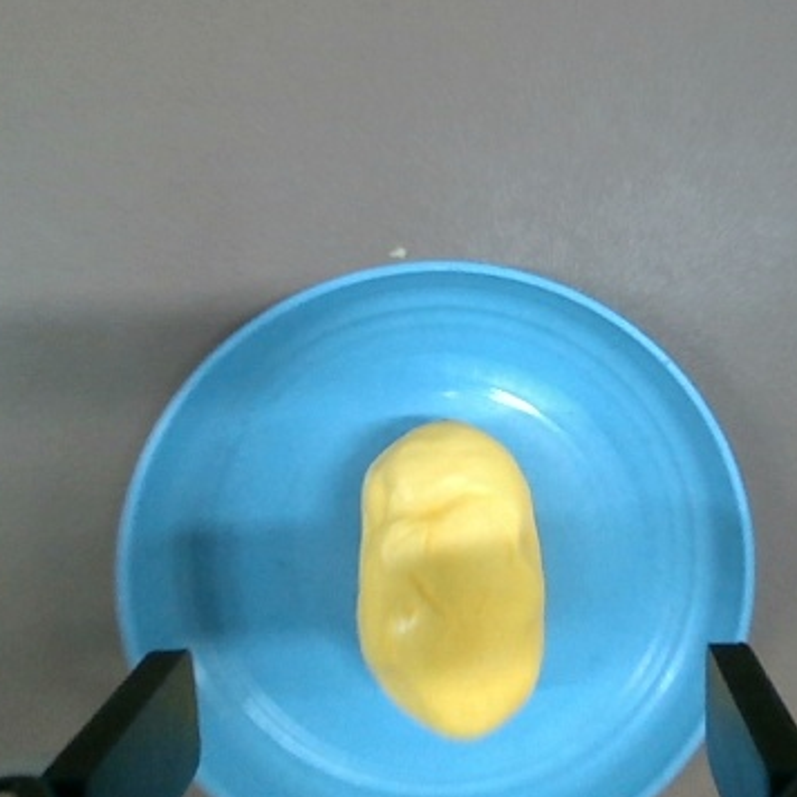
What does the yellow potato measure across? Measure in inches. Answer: 2.0
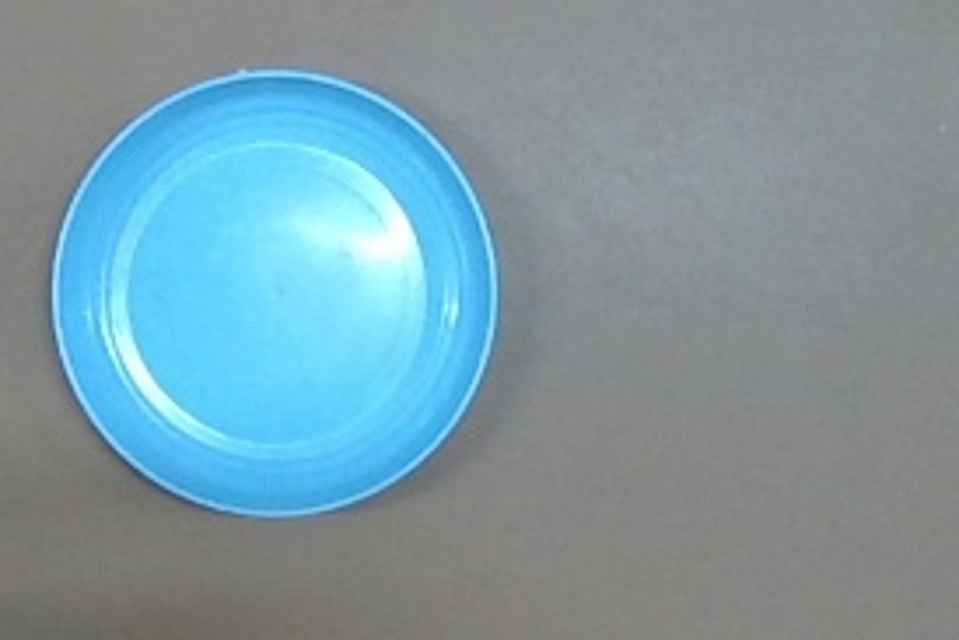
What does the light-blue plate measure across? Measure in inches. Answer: 7.7
